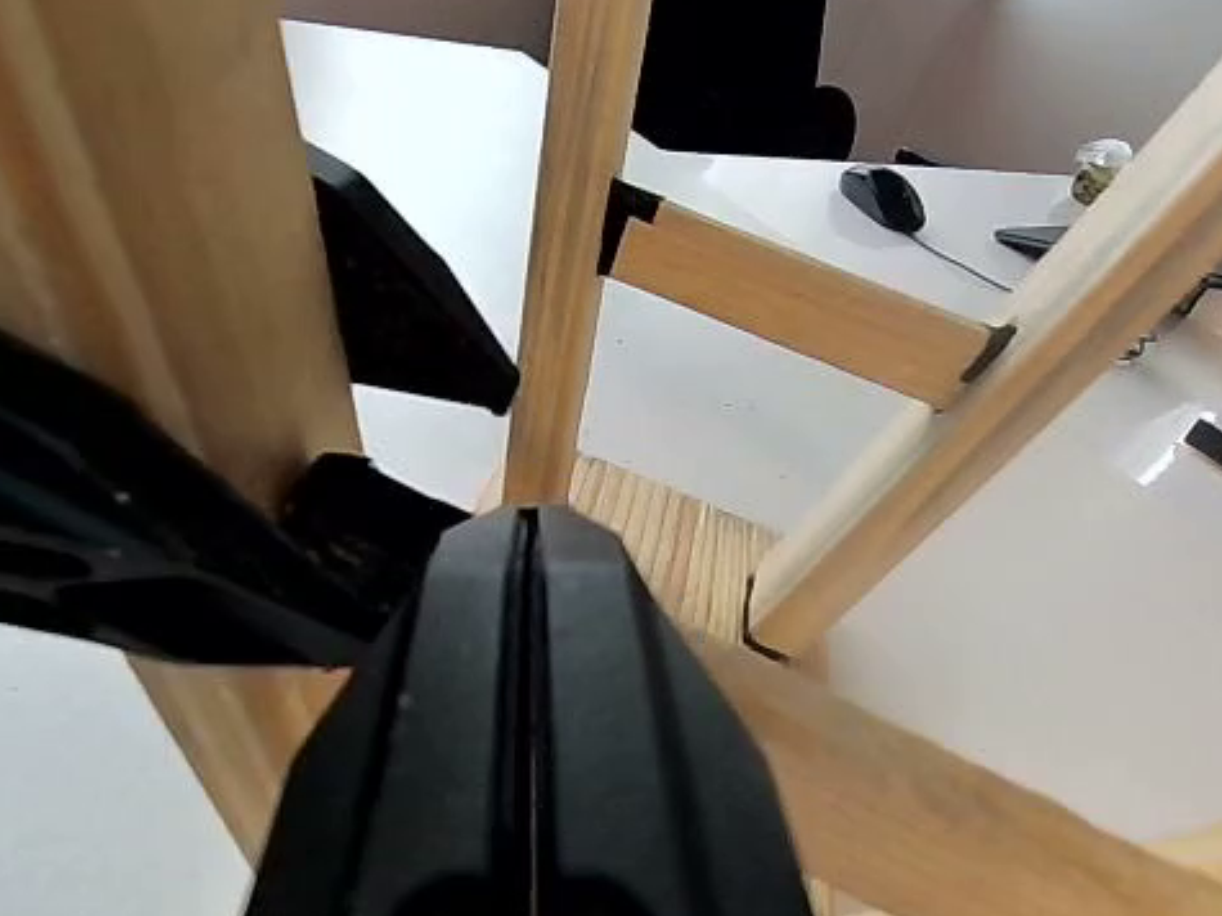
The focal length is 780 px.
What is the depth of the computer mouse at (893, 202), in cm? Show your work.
True span ≈ 9.8 cm
Opposite edges: (844, 170), (924, 222)
Span in the image = sqrt((924 - 844)^2 + (222 - 170)^2) = 95 px
Depth = focal length * true span / span in the image = 780 * 9.8 / 95 = 80.5 cm
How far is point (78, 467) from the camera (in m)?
0.074
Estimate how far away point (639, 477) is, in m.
0.353
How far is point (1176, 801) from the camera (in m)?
0.297
